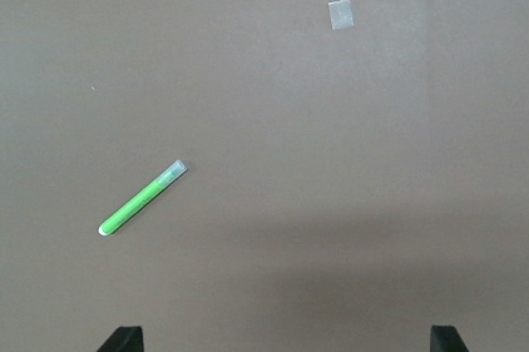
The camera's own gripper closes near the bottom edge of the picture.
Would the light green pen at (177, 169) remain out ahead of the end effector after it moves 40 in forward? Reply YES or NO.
NO.
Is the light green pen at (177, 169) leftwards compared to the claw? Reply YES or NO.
YES.
